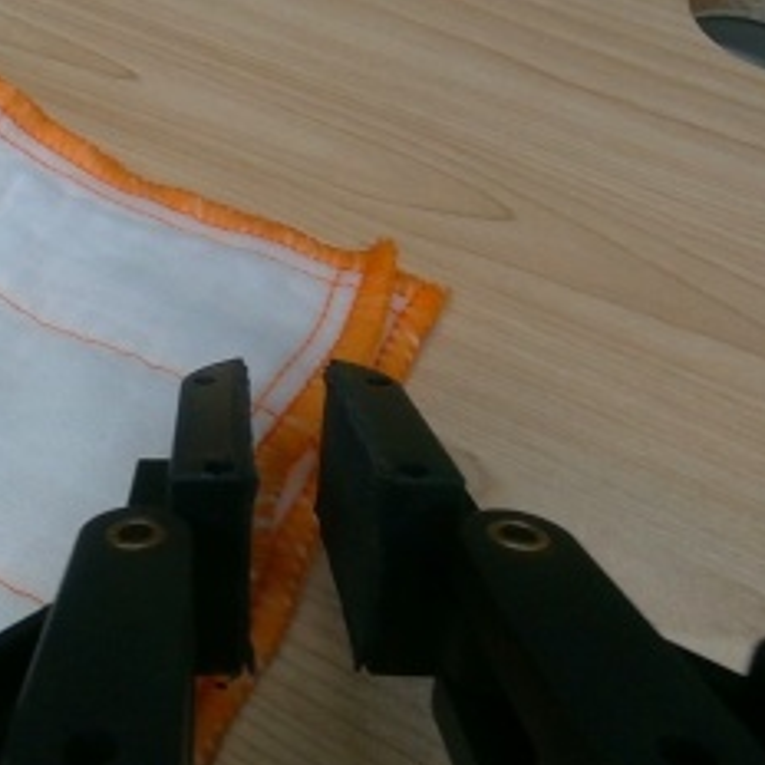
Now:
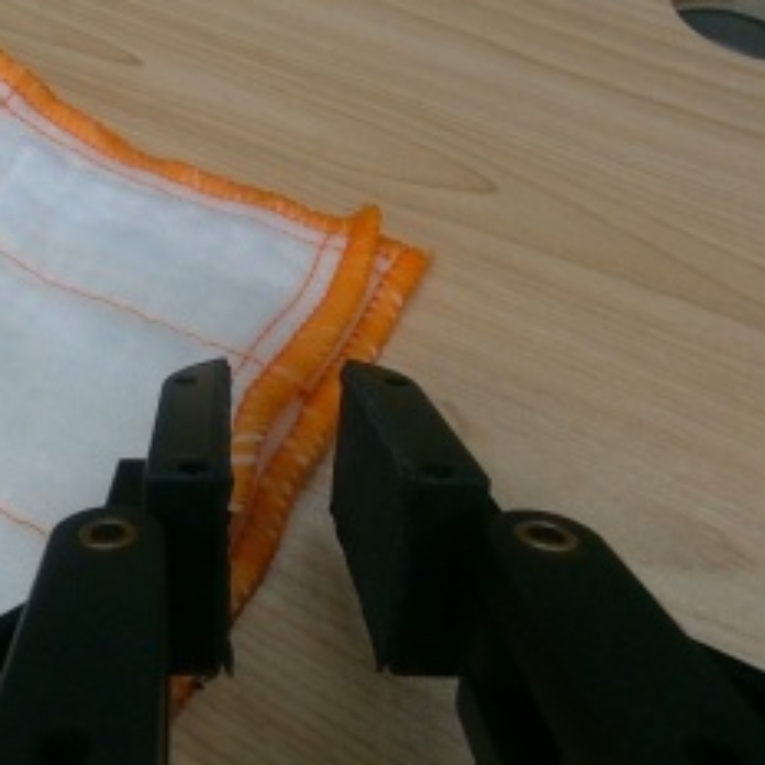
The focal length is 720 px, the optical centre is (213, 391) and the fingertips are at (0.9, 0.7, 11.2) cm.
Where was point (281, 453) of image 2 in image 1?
[294, 512]
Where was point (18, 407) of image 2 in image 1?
[14, 465]
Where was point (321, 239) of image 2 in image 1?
[333, 275]
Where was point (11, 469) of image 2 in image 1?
[9, 534]
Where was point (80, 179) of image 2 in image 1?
[76, 209]
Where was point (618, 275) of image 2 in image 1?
[644, 311]
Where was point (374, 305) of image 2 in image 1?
[389, 346]
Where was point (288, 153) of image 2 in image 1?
[295, 178]
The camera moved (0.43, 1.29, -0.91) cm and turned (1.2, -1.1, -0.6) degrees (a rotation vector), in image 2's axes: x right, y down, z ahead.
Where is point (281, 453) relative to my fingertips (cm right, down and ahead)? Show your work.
Match in image 1: (294, 512)
Lens distortion: small
With the camera's turn undone = (294, 512) rotated by (-1.2, 1.1, 0.6) degrees = (307, 529)
Parallax in y = 529 - 453 = 76 px
Pixels from centre = 529 - 391 = 138 px
Depth = (focal length · move down - pixels from centre · move ahead) / parallax = (720 · 1.29 - 138 · (-0.91)) / 76 = (928.8 - (-125.58)) / 76 = 1054.38 / 76 = 13.9 cm
Right of the camera = (x - centre x) · depth / focal length = (281 - 213) · 13.9 / 720 = 1.3 cm
Down from the camera = (y - centre y) · depth / focal length = (453 - 391) · 13.9 / 720 = 1.2 cm
From the fingertips = (right, down, depth) - fingertips = (1.3, 1.2, 13.9) - (0.9, 0.7, 11.2) = (0.4, 0.5, 2.7) cm
Would the fingertips close on that exact spot? no
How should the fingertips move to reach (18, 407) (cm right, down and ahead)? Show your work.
Match in image 1: (14, 465)
Lens distortion: small
With the camera's turn undone = (14, 465) rotated by (-1.2, 1.1, 0.6) degrees = (28, 478)
Parallax in y = 478 - 407 = 71 px
Pixels from centre = 478 - 391 = 87 px
Depth = (focal length · move down - pixels from centre · move ahead) / parallax = (720 · 1.29 - 87 · (-0.91)) / 71 = (928.8 - (-79.17)) / 71 = 1007.97 / 71 = 14.2 cm
Right of the camera = (x - centre x) · depth / focal length = (18 - 213) · 14.2 / 720 = -3.8 cm
Down from the camera = (y - centre y) · depth / focal length = (407 - 391) · 14.2 / 720 = 0.3 cm
From the fingertips = (right, down, depth) - fingertips = (-3.8, 0.3, 14.2) - (0.9, 0.7, 11.2) = (-4.7, -0.4, 3.0) cm
Would the fingertips close on that exact spot? no
